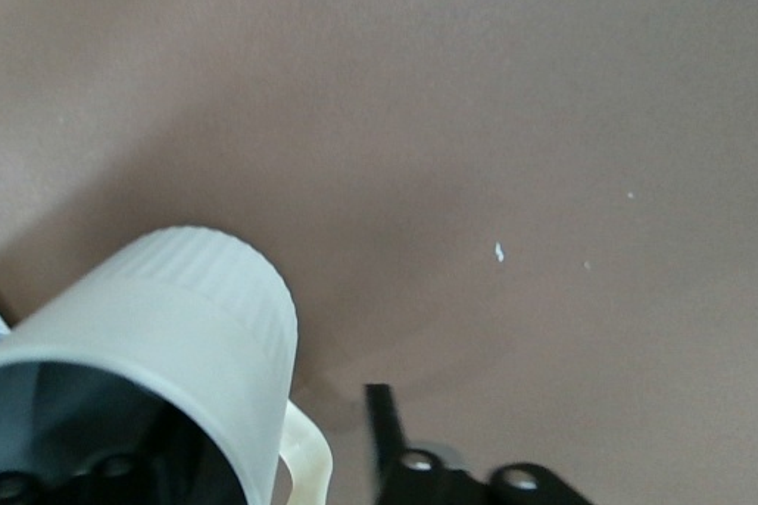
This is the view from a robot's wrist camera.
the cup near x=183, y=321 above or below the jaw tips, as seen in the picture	above
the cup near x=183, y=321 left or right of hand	left
